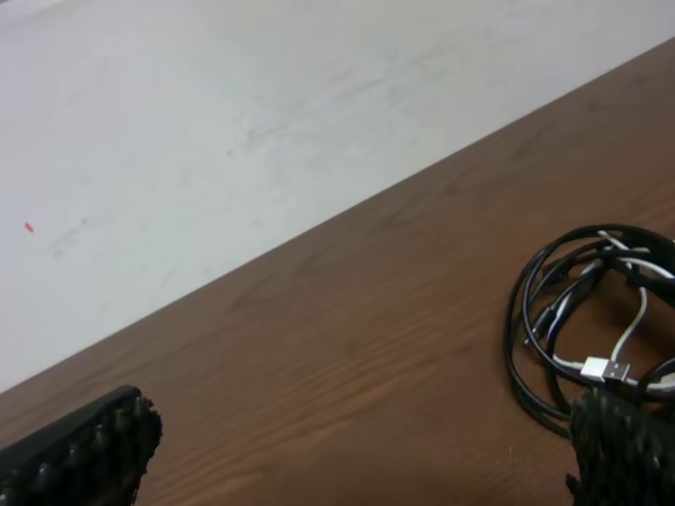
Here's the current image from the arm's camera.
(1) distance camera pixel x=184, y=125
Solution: around 0.55 m
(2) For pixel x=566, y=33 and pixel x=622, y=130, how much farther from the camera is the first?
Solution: around 0.14 m
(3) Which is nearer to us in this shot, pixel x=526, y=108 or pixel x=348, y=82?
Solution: pixel x=348, y=82
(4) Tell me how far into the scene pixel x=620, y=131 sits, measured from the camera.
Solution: around 0.51 m
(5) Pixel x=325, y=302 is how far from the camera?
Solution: around 0.46 m
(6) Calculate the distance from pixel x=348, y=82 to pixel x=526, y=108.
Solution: around 0.29 m
